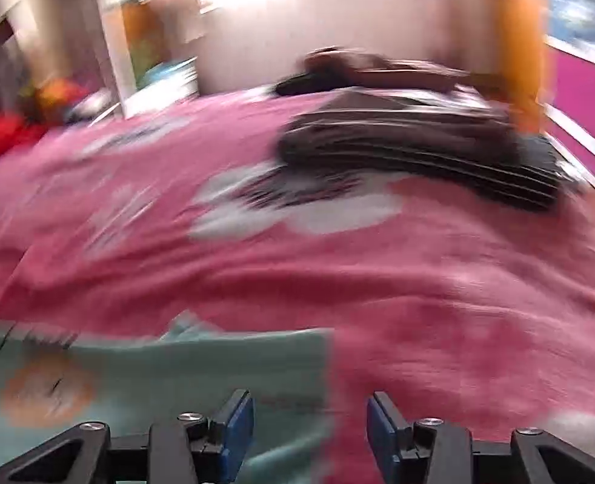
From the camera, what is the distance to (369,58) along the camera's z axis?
0.89 meters

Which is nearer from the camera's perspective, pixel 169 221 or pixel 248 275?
pixel 248 275

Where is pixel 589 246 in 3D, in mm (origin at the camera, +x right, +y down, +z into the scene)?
(240, -3, 316)

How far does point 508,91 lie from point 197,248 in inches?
124.96

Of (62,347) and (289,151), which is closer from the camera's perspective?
(62,347)

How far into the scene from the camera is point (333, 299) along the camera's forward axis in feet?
0.84

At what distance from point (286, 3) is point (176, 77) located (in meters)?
1.00

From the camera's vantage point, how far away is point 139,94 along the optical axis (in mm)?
2456

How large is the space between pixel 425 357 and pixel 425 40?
336.2cm

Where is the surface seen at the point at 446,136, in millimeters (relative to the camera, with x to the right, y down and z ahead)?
(138, -102, 401)

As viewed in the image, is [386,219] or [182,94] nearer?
[386,219]

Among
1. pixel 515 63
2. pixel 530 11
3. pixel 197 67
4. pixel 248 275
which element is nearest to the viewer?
pixel 248 275

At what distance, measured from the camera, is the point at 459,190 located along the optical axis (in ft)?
1.25

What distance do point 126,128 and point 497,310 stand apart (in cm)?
82.7

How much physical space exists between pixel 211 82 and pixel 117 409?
3540 mm

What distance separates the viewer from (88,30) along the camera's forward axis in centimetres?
197.1

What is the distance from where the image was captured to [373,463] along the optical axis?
0.16 meters

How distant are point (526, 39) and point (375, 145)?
258.7cm

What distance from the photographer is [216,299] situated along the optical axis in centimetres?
27.6

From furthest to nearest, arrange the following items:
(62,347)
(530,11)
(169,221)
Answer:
(530,11) > (169,221) > (62,347)

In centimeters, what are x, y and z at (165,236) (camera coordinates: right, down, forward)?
(-11.0, -0.6, 36.5)

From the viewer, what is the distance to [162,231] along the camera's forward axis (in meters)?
0.38

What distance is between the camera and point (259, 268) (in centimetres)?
29.4
